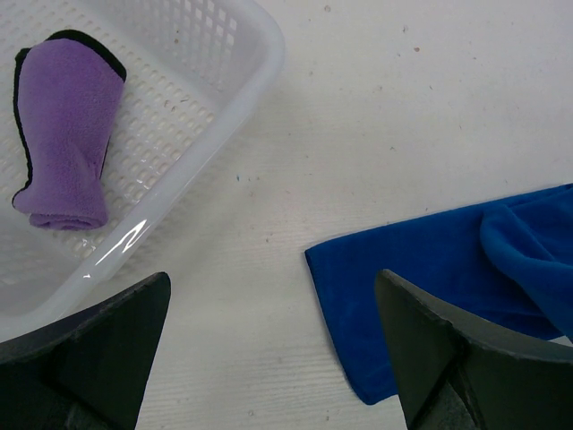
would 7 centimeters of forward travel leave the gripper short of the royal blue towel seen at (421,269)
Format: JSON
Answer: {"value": true}
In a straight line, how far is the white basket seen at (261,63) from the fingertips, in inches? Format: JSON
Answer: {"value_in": 6.2}
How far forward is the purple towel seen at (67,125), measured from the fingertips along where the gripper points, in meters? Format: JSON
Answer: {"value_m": 0.131}
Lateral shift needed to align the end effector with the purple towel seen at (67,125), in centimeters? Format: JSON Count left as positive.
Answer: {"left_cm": 15.0}
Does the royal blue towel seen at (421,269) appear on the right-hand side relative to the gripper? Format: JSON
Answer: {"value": true}
